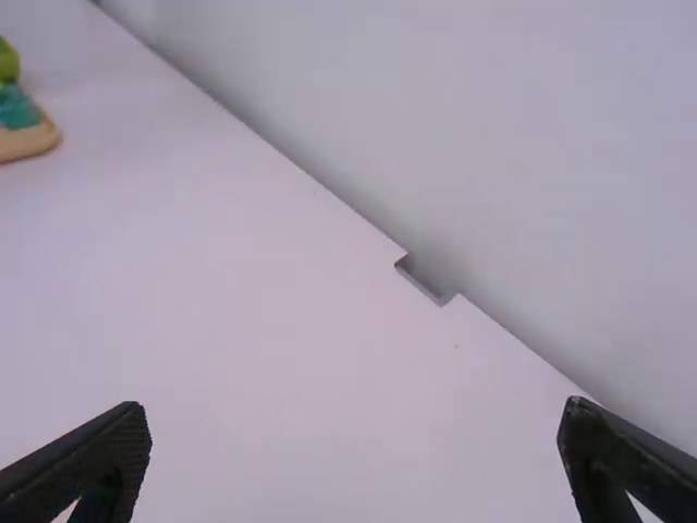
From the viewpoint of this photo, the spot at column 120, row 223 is 39 cm away.
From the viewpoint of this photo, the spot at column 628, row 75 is 28 cm away.
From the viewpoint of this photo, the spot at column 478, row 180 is 39 cm away.
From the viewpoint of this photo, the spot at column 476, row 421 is 33 cm away.
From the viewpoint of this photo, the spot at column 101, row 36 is 63 cm away.
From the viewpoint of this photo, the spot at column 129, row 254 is 37 cm away.
